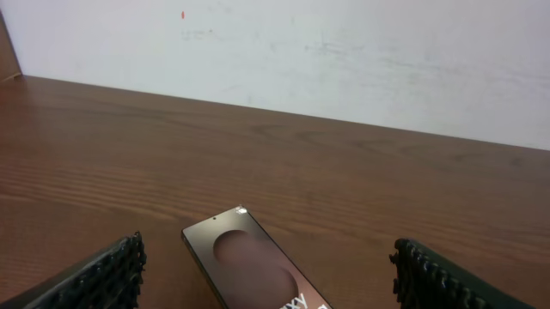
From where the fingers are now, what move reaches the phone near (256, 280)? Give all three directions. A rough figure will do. Left by 2 cm / down by 15 cm / forward by 11 cm
